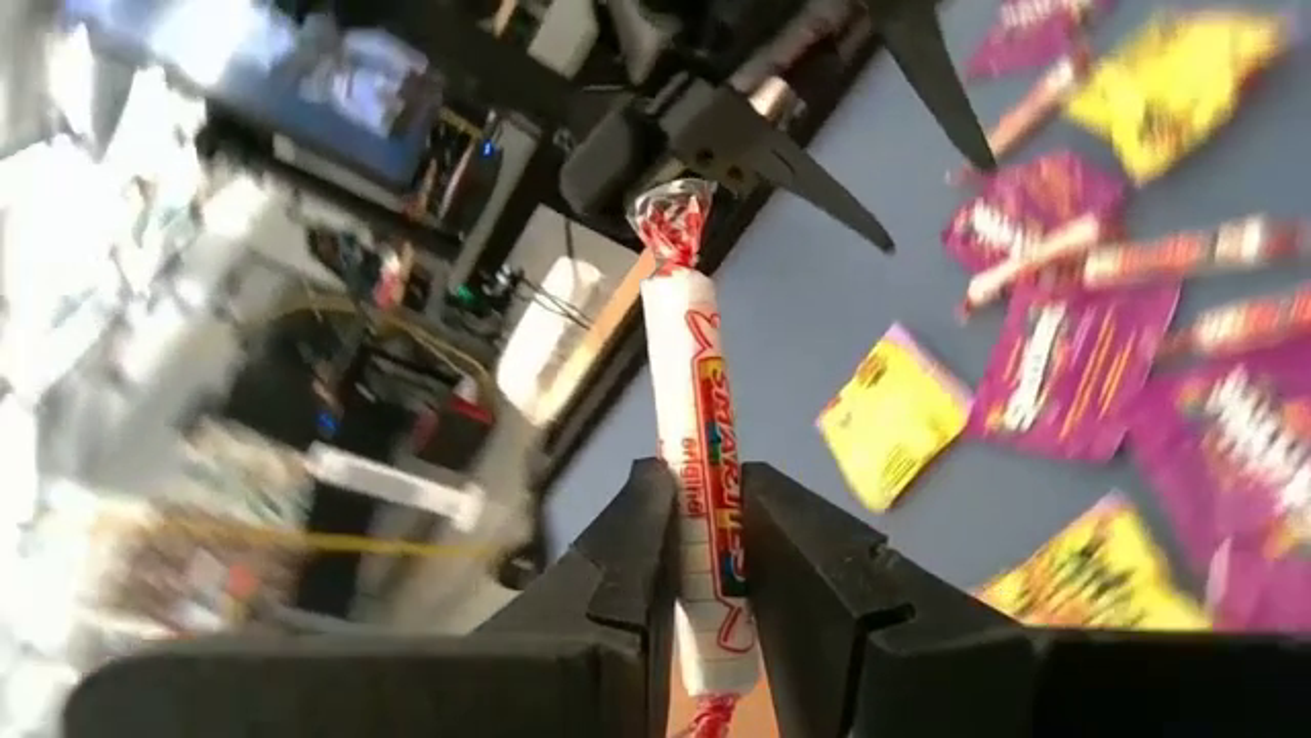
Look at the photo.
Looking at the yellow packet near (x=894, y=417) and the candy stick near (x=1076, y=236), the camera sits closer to the candy stick.
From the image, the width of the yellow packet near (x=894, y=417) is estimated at 7.9 centimeters.
